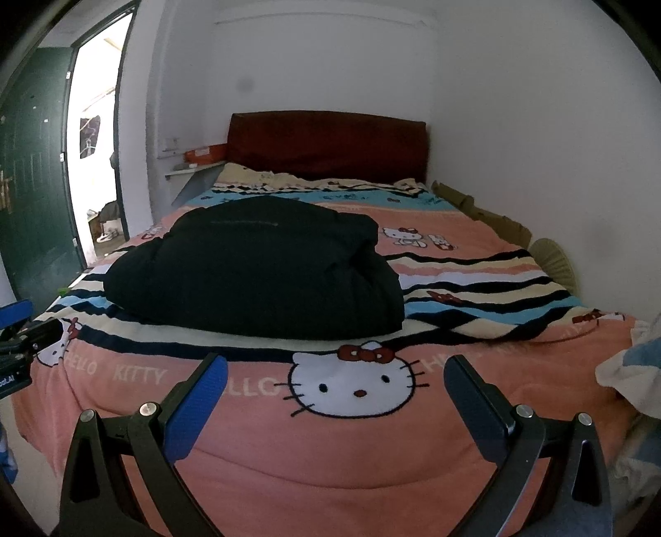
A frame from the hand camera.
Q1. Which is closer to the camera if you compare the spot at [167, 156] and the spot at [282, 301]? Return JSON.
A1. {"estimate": "spot at [282, 301]"}

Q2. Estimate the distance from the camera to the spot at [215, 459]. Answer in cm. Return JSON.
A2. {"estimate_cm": 18.2}

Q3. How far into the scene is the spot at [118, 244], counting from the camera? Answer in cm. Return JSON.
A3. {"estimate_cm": 189.1}

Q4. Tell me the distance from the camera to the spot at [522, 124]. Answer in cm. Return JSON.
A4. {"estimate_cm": 68.1}

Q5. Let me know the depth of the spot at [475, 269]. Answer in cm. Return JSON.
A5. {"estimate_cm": 66.9}

